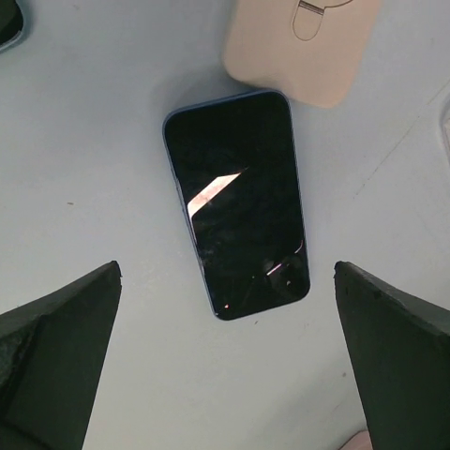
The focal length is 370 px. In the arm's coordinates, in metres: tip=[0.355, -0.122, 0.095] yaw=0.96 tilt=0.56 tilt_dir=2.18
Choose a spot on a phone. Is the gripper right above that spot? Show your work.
Phone: at (230, 145)
Going straight down, the gripper lands at: (199, 212)
Gap right in the image ≈ 0.018 m
Gap up in the image ≈ 0.039 m
Image right, in the arm's axes = (cos(yaw), sin(yaw)) = (cos(0.96), sin(0.96)) = (0.574, 0.819)
Image up, in the arm's axes = (-sin(yaw), cos(yaw)) = (-0.819, 0.574)
Move = gap right × image right + gap up × image up = 0.018 × (0.574, 0.819) + 0.039 × (-0.819, 0.574) = (-0.022, 0.037) m
Target = tip + move = (0.355, -0.122) + (-0.022, 0.037) = (0.333, -0.085) m
Distance to move = √((-0.022)² + 0.037²) = 0.043 m
Lined up (within 0.02 m)? 0.043 ≥ 0.02, so no
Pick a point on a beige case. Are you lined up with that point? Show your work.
Beige case: at (296, 47)
Going straight down, the gripper lands at: (199, 212)
Gap right in the image ≈ 0.056 m
Gap up in the image ≈ 0.091 m
Image right, in the arm's axes = (cos(yaw), sin(yaw)) = (cos(0.96), sin(0.96)) = (0.574, 0.819)
Image up, in the arm's axes = (-sin(yaw), cos(yaw)) = (-0.819, 0.574)
Move = gap right × image right + gap up × image up = 0.056 × (0.574, 0.819) + 0.091 × (-0.819, 0.574) = (-0.042, 0.098) m
Target = tip + move = (0.355, -0.122) + (-0.042, 0.098) = (0.313, -0.024) m
Distance to move = √((-0.042)² + 0.098²) = 0.107 m
Lined up (within 0.02 m)? 0.107 ≥ 0.02, so no
